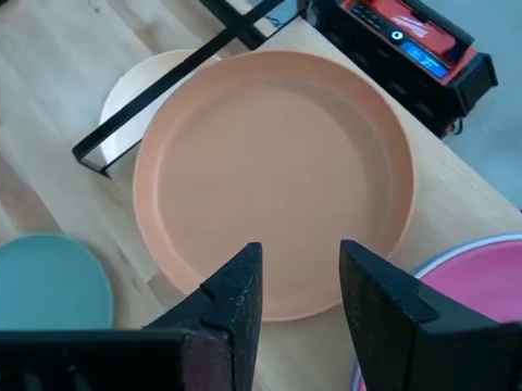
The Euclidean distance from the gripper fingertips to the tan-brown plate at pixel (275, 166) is 15 centimeters.
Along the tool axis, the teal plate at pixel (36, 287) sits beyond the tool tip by 24 centimeters.
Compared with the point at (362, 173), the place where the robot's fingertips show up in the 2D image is lower.
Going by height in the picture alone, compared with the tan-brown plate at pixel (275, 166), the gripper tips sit lower.
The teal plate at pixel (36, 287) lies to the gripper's left.
